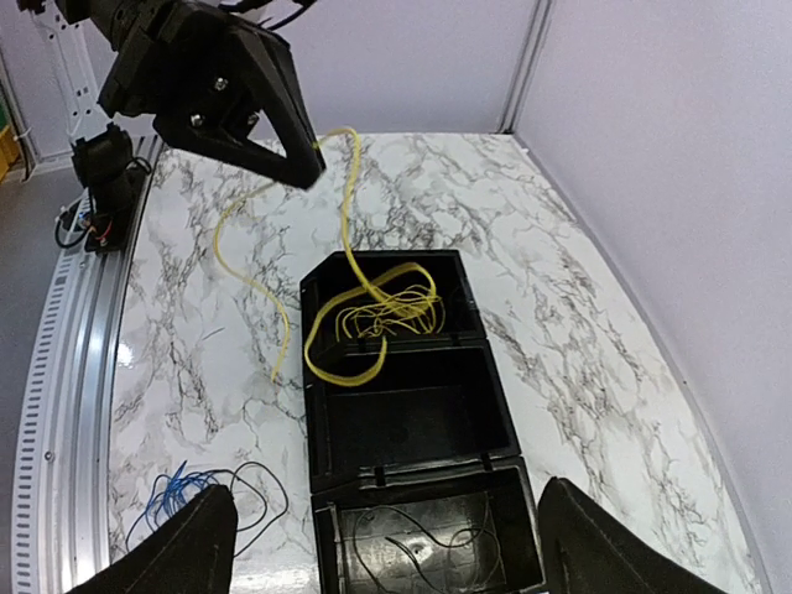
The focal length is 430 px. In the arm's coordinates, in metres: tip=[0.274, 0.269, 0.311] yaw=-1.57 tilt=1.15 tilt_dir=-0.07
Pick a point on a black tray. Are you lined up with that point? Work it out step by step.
Black tray: at (447, 500)
Where the gripper would land if lowered straight down: (344, 565)
Error right in the picture ~ 0.098 m
Error up in the picture ~ 0.064 m
Picture right, in the arm's axes = (cos(yaw), sin(yaw)) = (cos(-1.57), sin(-1.57)) = (0.001, -1.000)
Picture up, in the arm's axes = (-sin(yaw), cos(yaw)) = (1.000, 0.001)
Move = error right * picture right + error up * picture up = 0.098 * (0.001, -1.000) + 0.064 * (1.000, 0.001) = (0.064, -0.098) m
New position = tip + move = (0.274, 0.269) + (0.064, -0.098) = (0.338, 0.171) m
Length of the move = sqrt(0.064**2 + (-0.098)**2) = 0.117 m
Lined up (within 0.02 m)? 0.117 >= 0.02, so no
